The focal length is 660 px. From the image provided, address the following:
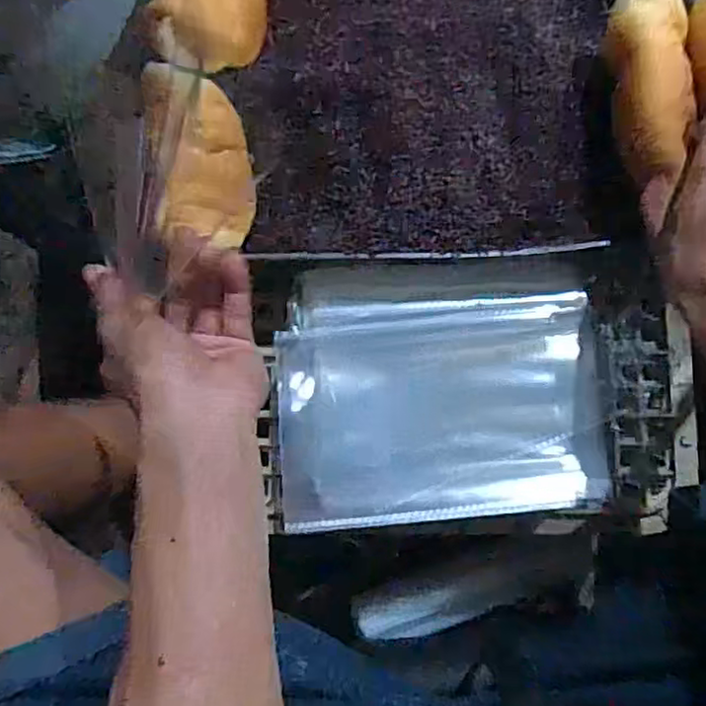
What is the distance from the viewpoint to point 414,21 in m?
0.472

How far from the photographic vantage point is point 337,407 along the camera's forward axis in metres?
0.492

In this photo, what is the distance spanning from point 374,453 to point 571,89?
0.991 ft

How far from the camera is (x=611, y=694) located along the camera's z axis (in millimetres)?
366

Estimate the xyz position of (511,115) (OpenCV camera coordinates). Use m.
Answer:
(0.117, -0.174, 0.470)

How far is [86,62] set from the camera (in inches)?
18.42

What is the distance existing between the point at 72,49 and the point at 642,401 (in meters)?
0.491

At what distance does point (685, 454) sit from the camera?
1.633 feet

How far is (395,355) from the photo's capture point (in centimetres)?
50.1

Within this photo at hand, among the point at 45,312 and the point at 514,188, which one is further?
the point at 45,312

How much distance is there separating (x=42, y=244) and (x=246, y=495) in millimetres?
356

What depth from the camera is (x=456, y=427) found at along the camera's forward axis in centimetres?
49.1

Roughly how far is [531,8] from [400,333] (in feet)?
0.843

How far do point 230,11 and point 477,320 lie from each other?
0.290 m

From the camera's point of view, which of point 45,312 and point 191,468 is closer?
point 191,468

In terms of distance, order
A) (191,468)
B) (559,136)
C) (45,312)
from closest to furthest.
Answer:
1. (191,468)
2. (559,136)
3. (45,312)

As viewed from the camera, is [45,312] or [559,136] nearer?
[559,136]

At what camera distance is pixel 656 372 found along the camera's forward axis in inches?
19.82

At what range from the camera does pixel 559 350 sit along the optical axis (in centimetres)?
48.2

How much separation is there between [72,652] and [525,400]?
32.5 centimetres

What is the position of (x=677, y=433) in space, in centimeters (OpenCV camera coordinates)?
(25.1, 6.2, 50.1)

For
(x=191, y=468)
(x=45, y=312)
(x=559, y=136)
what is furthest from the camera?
(x=45, y=312)

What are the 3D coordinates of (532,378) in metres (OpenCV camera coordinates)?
(0.134, 0.019, 0.485)
